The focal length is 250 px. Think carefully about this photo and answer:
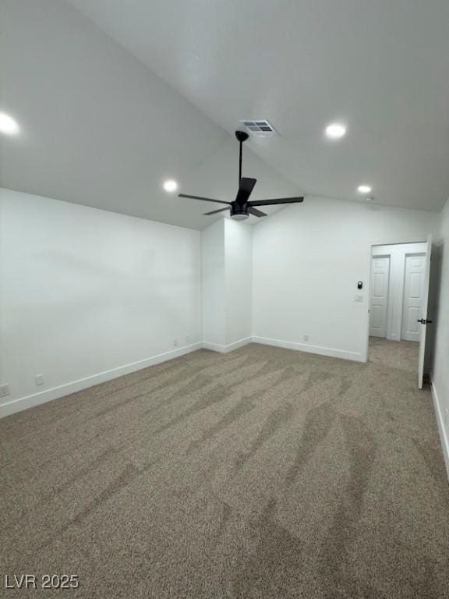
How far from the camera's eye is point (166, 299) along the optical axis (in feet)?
15.0

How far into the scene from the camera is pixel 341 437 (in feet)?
7.81

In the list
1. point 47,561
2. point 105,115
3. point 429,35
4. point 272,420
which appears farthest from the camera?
point 272,420

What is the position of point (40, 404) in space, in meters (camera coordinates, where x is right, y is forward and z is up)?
(-2.23, 3.02, -1.28)

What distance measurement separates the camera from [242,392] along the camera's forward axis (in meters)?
3.28

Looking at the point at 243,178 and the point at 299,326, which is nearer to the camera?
the point at 243,178

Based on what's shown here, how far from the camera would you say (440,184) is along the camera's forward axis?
2.59 meters

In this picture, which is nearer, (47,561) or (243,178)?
(47,561)

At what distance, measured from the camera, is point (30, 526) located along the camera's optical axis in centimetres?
153

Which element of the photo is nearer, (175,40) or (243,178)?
(175,40)

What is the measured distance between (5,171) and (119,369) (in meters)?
2.77

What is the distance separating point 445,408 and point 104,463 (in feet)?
10.1

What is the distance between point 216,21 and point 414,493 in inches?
126

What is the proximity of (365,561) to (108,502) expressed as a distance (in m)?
1.59

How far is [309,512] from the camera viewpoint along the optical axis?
1.62m

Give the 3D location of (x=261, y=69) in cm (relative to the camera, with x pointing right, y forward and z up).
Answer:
(24, 160, 148)

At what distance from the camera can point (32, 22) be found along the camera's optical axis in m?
1.41

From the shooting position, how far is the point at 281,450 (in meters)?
2.20

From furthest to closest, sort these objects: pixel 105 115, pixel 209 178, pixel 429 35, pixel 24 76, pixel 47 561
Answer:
pixel 209 178, pixel 105 115, pixel 24 76, pixel 47 561, pixel 429 35

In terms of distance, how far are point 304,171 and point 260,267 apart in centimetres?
248

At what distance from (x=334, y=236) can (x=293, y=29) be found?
12.4 ft

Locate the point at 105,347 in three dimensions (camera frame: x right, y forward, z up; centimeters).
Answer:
(-177, 370, -71)

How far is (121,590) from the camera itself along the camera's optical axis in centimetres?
122
